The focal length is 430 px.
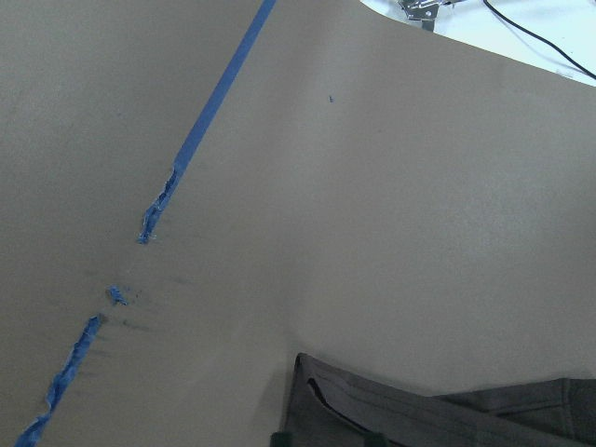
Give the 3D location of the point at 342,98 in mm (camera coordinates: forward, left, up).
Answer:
(329, -33, 97)

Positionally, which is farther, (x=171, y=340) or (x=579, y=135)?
(x=579, y=135)

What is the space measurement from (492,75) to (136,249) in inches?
12.02

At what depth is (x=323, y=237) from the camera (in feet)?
0.925

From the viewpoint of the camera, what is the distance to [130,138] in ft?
0.976

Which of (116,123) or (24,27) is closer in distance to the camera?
(116,123)

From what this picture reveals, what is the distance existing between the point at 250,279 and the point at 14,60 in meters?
0.241

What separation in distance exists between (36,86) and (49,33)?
5.1 centimetres

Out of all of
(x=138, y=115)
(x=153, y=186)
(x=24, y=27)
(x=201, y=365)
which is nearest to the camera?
(x=201, y=365)

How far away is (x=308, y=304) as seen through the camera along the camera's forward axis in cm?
26.3

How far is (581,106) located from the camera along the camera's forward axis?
35.1cm

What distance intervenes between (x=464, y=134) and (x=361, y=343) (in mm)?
178

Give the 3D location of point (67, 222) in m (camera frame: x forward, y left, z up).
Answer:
(0.269, 0.143, 0.002)

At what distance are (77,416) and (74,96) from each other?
213 mm

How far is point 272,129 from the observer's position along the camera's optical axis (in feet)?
1.023

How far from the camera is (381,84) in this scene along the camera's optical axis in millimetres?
339

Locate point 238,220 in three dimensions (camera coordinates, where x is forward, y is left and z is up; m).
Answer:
(0.281, 0.039, 0.004)

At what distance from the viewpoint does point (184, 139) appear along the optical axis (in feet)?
0.989

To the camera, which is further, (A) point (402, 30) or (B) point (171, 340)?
(A) point (402, 30)

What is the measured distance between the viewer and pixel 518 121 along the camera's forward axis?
0.338 meters

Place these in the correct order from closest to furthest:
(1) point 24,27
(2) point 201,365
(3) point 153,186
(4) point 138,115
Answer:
(2) point 201,365
(3) point 153,186
(4) point 138,115
(1) point 24,27

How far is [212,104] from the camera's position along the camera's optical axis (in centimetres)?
31.5

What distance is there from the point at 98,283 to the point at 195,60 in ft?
0.592
